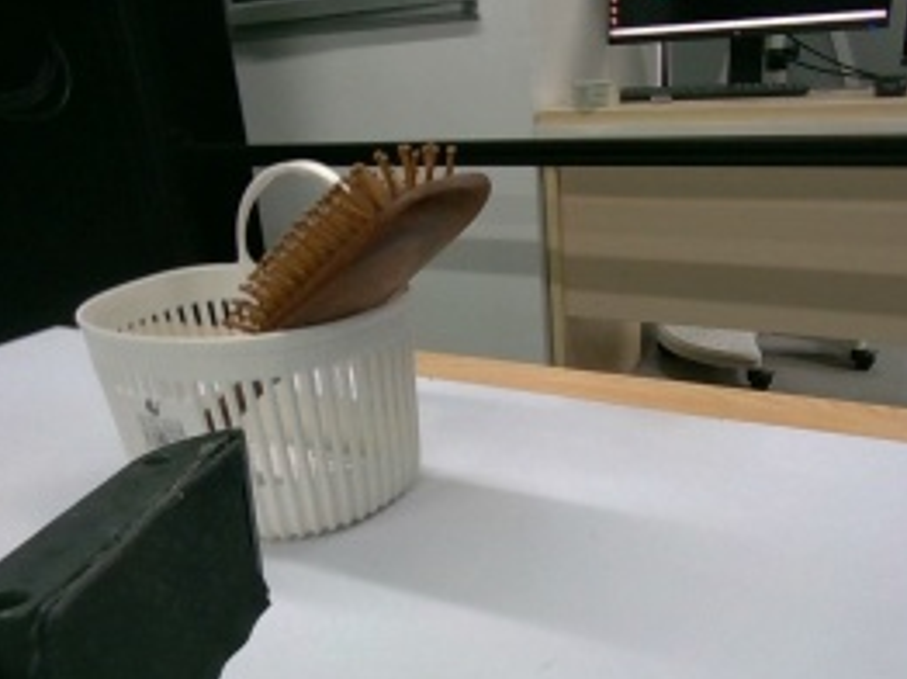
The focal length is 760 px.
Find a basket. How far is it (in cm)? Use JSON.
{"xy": [313, 386], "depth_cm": 31.8}
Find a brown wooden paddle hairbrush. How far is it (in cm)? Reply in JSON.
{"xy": [392, 213], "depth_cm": 26.9}
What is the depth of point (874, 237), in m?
1.316
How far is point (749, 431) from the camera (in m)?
0.423
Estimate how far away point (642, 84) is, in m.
2.007
